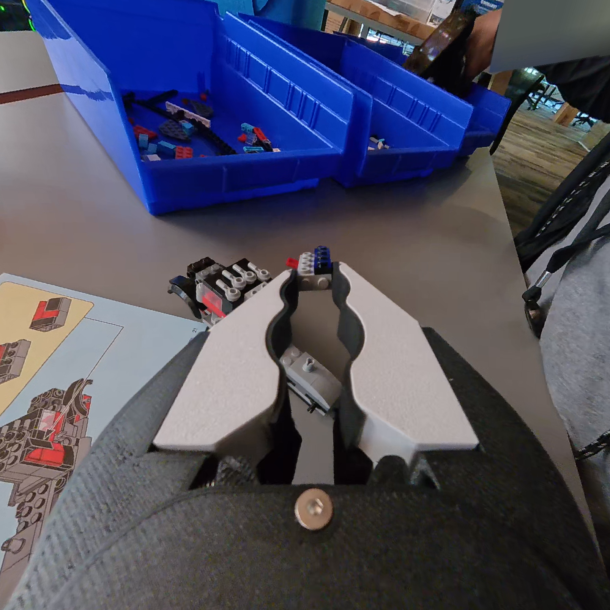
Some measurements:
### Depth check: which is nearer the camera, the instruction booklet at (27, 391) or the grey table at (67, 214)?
The instruction booklet

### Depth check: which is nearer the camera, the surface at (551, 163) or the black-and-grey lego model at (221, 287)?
The black-and-grey lego model at (221, 287)

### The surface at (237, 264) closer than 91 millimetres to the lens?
No

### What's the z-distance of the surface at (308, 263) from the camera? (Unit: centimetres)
Around 14.5 centimetres

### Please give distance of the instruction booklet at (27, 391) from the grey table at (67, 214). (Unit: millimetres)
Around 148 millimetres

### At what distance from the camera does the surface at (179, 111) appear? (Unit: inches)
Around 15.0 inches

